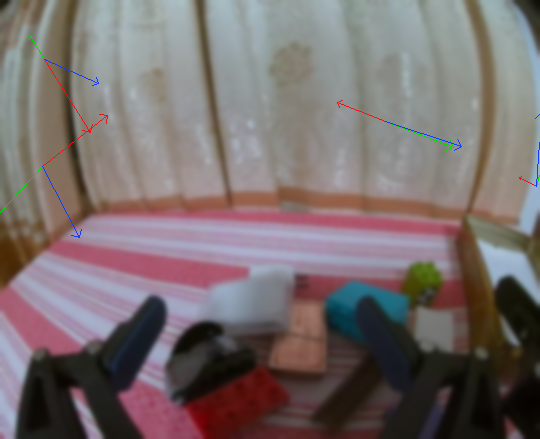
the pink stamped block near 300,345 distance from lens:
15.3 cm
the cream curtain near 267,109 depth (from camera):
37.1 cm
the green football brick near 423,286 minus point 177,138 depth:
-18.2 cm
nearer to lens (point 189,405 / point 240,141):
Point 189,405
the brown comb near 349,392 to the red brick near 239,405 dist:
7.4 cm
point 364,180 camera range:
38.5 cm
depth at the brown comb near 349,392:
11.5 cm
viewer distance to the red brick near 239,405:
10.5 cm
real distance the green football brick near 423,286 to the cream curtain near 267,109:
35.7 cm
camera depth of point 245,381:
12.2 cm
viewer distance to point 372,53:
27.5 cm
